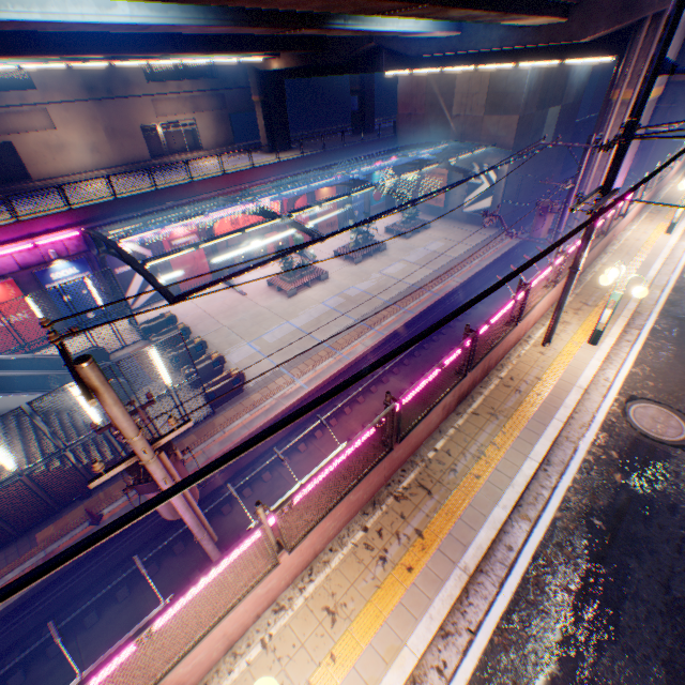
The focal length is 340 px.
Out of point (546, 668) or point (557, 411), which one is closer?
point (546, 668)

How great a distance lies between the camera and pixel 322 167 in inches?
1193

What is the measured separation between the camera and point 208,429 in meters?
15.7

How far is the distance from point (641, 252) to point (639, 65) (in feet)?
28.8

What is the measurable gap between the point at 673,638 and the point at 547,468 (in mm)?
2753

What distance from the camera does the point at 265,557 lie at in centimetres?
448

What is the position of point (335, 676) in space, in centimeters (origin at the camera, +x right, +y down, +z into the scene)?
(-9, 452, 462)

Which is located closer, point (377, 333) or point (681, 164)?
point (377, 333)

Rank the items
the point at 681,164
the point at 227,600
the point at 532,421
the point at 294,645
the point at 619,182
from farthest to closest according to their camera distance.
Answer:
the point at 681,164 → the point at 619,182 → the point at 532,421 → the point at 294,645 → the point at 227,600

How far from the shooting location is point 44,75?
100.0 ft

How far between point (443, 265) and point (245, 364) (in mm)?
17452

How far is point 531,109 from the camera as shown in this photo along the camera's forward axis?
28.5 metres

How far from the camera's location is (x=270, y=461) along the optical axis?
50.3ft

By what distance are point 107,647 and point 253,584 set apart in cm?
1075

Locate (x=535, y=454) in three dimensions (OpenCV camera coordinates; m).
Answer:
(4.00, 2.32, 7.09)

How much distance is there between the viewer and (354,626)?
16.5 ft

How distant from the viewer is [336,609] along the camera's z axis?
17.1ft

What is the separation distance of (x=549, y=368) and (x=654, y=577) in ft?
15.5

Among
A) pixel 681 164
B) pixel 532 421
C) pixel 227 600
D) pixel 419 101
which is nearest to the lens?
pixel 227 600

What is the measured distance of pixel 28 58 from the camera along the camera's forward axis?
1631 cm

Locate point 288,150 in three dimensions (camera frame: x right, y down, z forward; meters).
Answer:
(-5.90, -20.97, 37.38)

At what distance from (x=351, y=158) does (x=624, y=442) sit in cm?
3190
